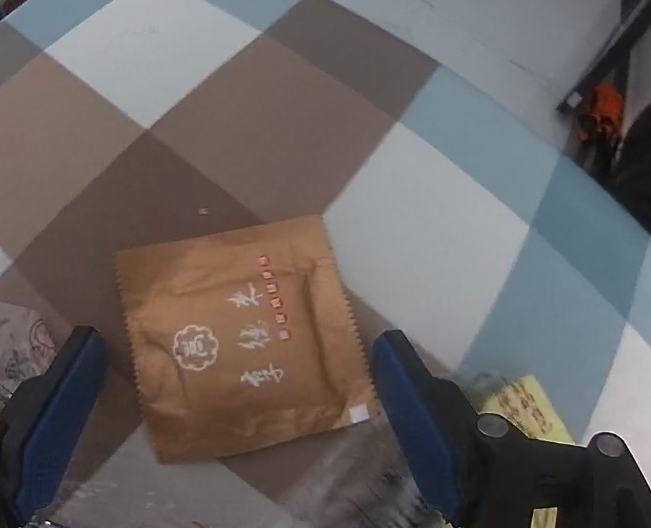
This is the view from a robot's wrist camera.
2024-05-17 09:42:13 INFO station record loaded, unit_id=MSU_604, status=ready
**Question:** How do the brown sachet at <243, 340> and the checked tablecloth at <160, 65> compare, which is closer to the camera? Answer in a sentence.
**Answer:** The brown sachet at <243, 340> and the checked tablecloth at <160, 65> differ in depth, and the closer of them is the brown sachet.

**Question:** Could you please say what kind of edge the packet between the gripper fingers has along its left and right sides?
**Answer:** A serrated, zigzag edge

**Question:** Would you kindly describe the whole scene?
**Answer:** A square, golden-brown packet lies on a surface covered with a brown, blue and white checked cloth, between two blue-and-black gripper fingers. Part of a yellow packet is visible at the lower right, and some clear plastic wrapping lies near the bottom. At the upper right there is a dark object with an orange part.

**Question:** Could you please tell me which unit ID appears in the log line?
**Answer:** The unit ID in the log line is MSU_604.

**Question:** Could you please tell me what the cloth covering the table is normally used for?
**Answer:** It is normally used to cover and protect a table's surface.

